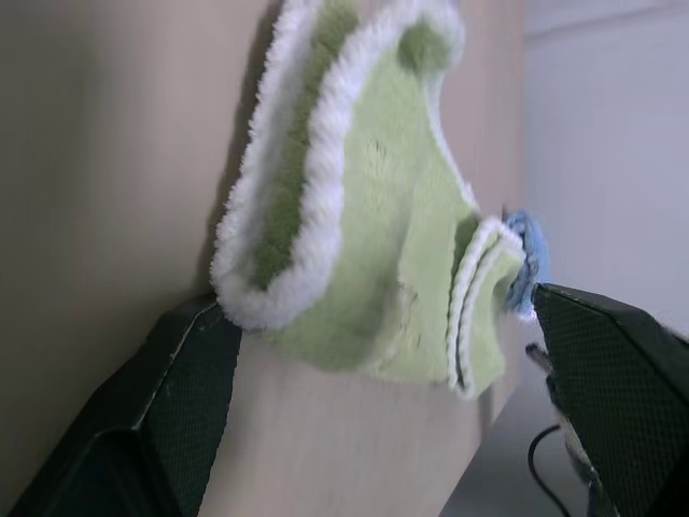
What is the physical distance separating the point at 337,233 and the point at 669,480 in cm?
6.7

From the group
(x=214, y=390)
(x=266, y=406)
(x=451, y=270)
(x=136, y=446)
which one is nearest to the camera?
(x=136, y=446)

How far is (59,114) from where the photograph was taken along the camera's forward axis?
0.217 ft

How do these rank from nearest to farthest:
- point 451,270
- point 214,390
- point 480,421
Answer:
point 214,390 → point 451,270 → point 480,421

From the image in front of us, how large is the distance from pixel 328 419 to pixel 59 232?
0.105m

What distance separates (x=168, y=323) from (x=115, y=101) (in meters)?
0.040

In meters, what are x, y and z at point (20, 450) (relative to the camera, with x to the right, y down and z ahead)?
(-0.050, 0.030, 0.065)

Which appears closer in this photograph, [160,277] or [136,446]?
[136,446]

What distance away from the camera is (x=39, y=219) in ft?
0.210

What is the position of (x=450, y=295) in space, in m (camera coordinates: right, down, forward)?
(0.058, 0.019, 0.234)

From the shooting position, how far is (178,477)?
0.209ft

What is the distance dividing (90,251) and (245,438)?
6.0cm

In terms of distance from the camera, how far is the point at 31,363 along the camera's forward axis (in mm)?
65

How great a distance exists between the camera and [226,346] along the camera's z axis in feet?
0.271

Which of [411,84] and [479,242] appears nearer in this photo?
[411,84]

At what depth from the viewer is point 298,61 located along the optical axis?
0.318 feet

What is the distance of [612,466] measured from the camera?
0.072 metres

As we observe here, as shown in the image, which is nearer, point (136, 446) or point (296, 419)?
point (136, 446)

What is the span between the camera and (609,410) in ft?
0.238

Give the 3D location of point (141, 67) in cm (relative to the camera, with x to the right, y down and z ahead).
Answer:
(-3.8, -3.6, 7.8)

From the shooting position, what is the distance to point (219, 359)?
0.079 metres

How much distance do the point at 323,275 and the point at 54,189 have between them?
0.156 ft

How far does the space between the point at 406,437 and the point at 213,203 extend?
17.4 cm
